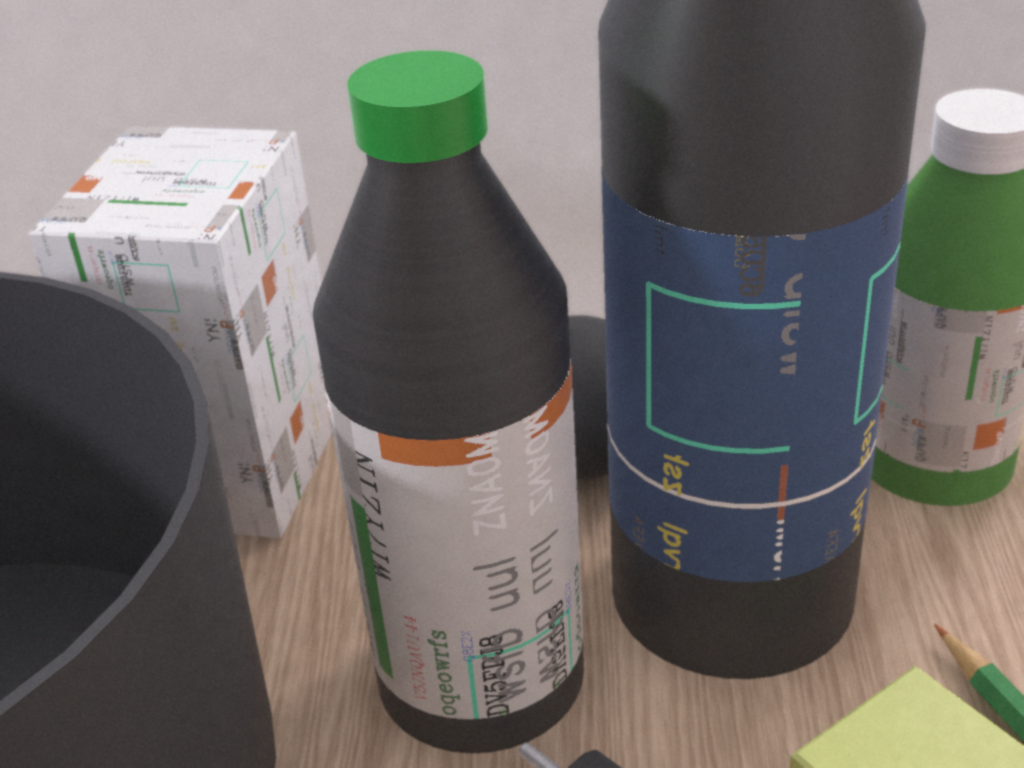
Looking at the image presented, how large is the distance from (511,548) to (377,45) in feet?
1.28

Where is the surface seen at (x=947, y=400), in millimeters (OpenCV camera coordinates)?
(138, 5, 429)

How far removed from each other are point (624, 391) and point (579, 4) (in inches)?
13.37

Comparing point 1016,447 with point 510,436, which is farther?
point 1016,447

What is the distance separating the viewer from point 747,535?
36.6cm

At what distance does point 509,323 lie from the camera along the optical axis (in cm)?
30.9

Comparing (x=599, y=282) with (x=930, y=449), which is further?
(x=599, y=282)

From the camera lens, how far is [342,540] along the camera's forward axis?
45.9 centimetres

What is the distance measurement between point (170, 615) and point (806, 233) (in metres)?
0.17

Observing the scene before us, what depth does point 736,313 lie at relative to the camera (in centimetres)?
32.5

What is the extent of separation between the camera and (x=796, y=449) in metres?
0.35

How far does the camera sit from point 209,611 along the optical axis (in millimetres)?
317

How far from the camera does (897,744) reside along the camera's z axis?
35.0 cm

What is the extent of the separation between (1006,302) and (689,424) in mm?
123

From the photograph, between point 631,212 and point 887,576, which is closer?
point 631,212

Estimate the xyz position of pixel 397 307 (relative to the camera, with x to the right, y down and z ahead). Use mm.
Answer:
(-26, -17, 304)

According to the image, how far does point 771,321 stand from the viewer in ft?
1.07

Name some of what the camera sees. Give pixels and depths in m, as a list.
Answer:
- bottle (958,311): 0.410 m
